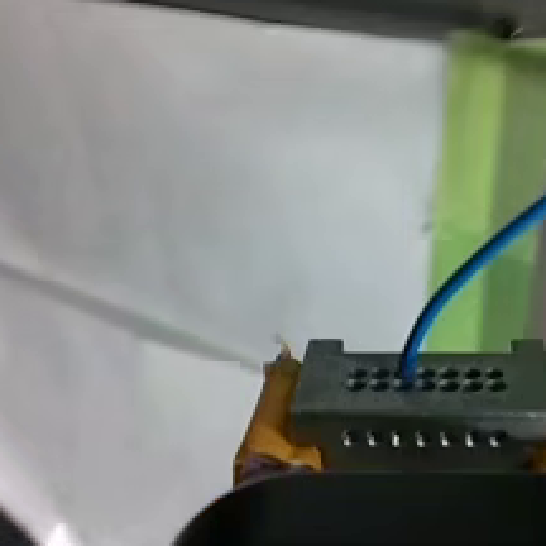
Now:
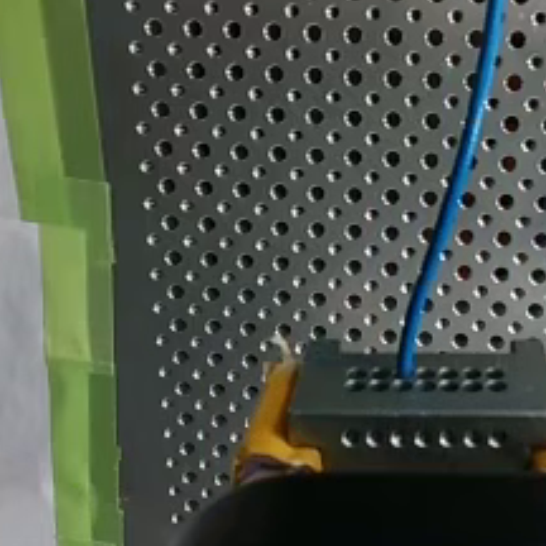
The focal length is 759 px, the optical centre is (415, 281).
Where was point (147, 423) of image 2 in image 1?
out of view
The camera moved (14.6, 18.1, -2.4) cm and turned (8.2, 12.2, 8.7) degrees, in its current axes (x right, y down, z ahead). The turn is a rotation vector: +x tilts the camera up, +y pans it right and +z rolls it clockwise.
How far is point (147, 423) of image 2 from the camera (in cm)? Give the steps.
Match in image 1: out of view, so can't triangulate
Depth by eye ≈ 45.6 cm
